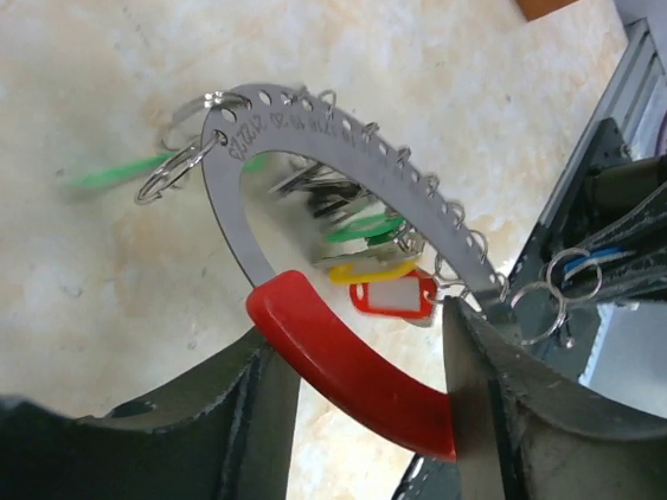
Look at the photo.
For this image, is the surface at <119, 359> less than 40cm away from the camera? Yes.
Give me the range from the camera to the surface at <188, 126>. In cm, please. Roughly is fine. About 21cm from the camera.
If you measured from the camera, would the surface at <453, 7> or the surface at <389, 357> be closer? Looks like the surface at <389, 357>.
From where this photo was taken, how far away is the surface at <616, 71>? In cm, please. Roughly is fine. The surface at <616, 71> sits about 51cm away.
